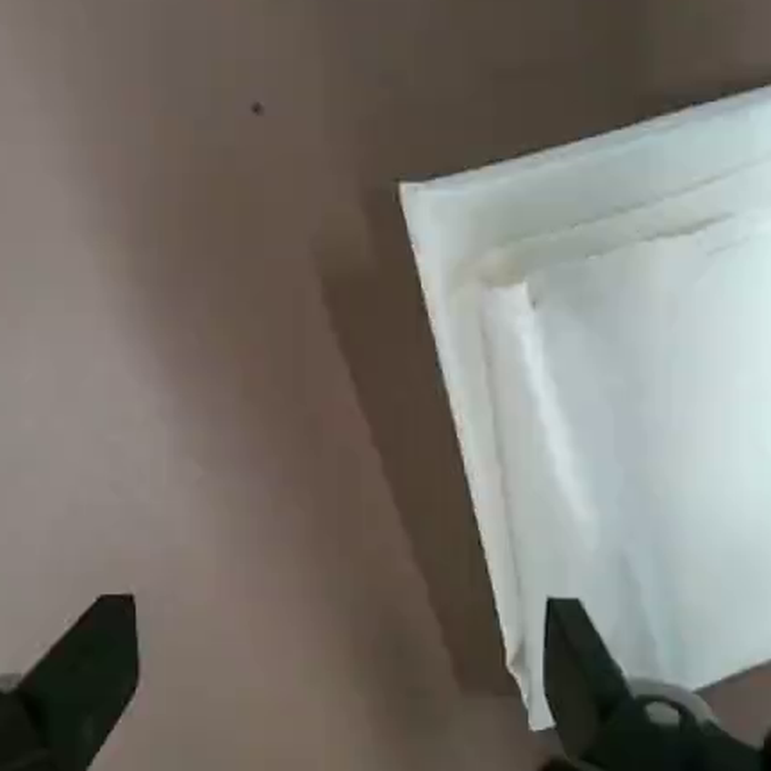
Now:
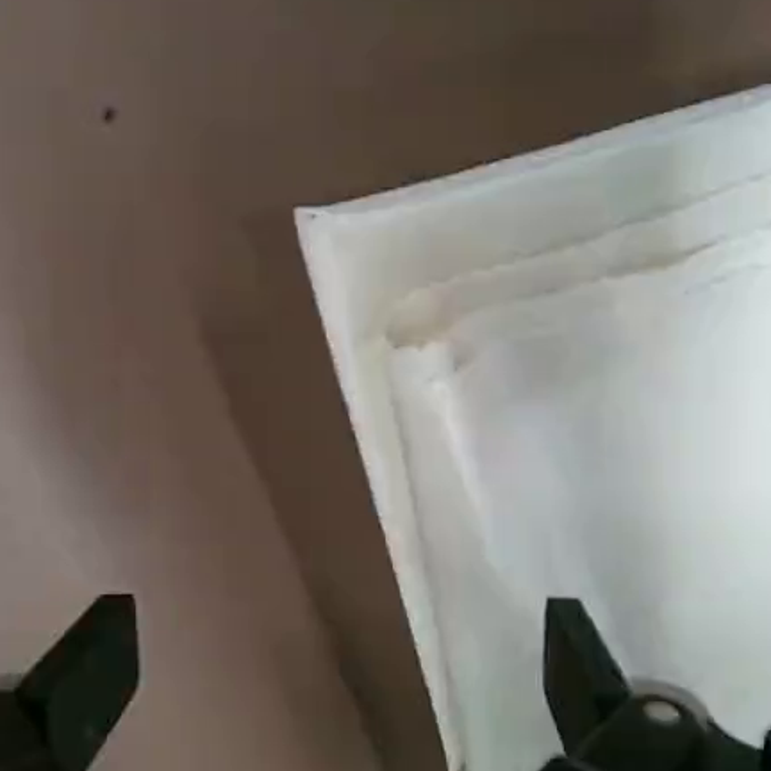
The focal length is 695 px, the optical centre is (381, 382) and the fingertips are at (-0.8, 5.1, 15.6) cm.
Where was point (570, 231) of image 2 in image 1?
[616, 202]
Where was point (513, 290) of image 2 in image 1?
[570, 250]
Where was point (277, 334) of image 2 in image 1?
[382, 285]
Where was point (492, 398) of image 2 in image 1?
[559, 333]
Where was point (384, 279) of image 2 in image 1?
[470, 240]
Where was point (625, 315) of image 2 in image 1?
[662, 270]
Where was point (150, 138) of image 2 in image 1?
[288, 127]
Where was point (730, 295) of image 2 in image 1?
[749, 255]
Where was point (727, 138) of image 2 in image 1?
[741, 127]
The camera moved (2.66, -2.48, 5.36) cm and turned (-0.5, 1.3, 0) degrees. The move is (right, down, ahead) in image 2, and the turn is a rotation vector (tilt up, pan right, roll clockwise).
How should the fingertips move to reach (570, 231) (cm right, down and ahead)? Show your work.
Match in image 1: (616, 202)
Lens distortion: small
With the camera's turn undone = (616, 202) rotated by (0.5, -1.3, 0) degrees = (599, 197)
Parallax in y = 197 − 231 = -34 px
Pixels from centre = 197 − 382 = -185 px
Depth = (focal length × move down − pixels from centre × move ahead) / parallax = (695 × (-2.48) − (-185) × 5.36) / (-34) = (-1723.6 − (-991.6)) / (-34) = -732 / (-34) = 21.5 cm
Right of the camera = (x − centre x) × depth / focal length = (570 − 381) × 21.5 / 695 = 5.8 cm
Down from the camera = (y − centre y) × depth / focal length = (231 − 382) × 21.5 / 695 = -4.7 cm
Offset = (right, down, depth) − fingertips = (5.8, -4.7, 21.5) − (-0.8, 5.1, 15.6) = (6.6, -9.8, 5.9) cm
If I closed now, would that point be between the fingertips? no
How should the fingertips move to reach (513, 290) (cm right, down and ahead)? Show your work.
Match in image 1: (570, 250)
Lens distortion: small
With the camera's turn undone = (570, 250) rotated by (0.5, -1.3, 0) degrees = (553, 245)
Parallax in y = 245 − 290 = -45 px
Pixels from centre = 245 − 382 = -137 px
Depth = (focal length × move down − pixels from centre × move ahead) / parallax = (695 × (-2.48) − (-137) × 5.36) / (-45) = (-1723.6 − (-734.32)) / (-45) = -989.28 / (-45) = 22.0 cm
Right of the camera = (x − centre x) × depth / focal length = (513 − 381) × 22.0 / 695 = 4.2 cm
Down from the camera = (y − centre y) × depth / focal length = (290 − 382) × 22.0 / 695 = -2.9 cm
Offset = (right, down, depth) − fingertips = (4.2, -2.9, 22.0) − (-0.8, 5.1, 15.6) = (5.0, -8.0, 6.4) cm
If I closed now, would that point be between the fingertips? no
